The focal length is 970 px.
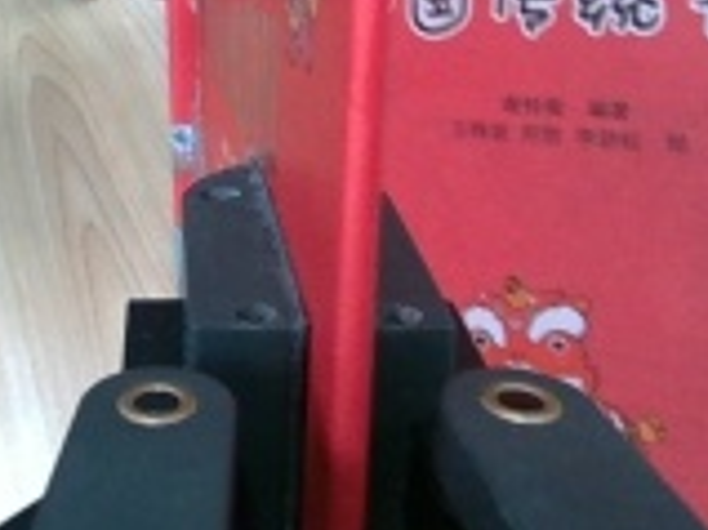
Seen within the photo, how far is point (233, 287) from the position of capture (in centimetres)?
8.5

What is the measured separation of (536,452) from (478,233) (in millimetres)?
151

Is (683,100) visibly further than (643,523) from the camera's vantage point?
Yes

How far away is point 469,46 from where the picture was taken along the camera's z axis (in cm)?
21.1

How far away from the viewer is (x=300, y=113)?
85 mm

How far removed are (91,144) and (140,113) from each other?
23 millimetres

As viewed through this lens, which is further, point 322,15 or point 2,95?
point 2,95

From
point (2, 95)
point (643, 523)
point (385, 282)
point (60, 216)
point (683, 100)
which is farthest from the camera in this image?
point (2, 95)

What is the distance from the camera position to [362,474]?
0.255 ft

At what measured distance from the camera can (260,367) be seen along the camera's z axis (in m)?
0.08

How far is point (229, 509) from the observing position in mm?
63

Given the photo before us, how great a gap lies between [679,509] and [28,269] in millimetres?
312

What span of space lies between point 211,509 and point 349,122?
2.9cm

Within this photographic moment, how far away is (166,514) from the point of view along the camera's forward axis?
61 millimetres

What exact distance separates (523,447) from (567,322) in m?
0.15

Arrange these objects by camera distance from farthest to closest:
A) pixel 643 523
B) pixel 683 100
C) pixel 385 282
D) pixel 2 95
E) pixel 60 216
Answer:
pixel 2 95, pixel 60 216, pixel 683 100, pixel 385 282, pixel 643 523

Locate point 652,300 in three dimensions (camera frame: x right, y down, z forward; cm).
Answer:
(6.2, 0.7, 22.0)

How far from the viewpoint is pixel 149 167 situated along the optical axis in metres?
0.35

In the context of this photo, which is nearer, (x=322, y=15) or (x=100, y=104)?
(x=322, y=15)

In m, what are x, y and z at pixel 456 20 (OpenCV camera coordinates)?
(0.021, -0.052, 0.209)

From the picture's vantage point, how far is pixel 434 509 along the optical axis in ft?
0.26

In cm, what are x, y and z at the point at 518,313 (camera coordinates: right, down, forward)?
(3.5, 1.0, 22.3)

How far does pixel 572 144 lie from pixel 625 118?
12 millimetres
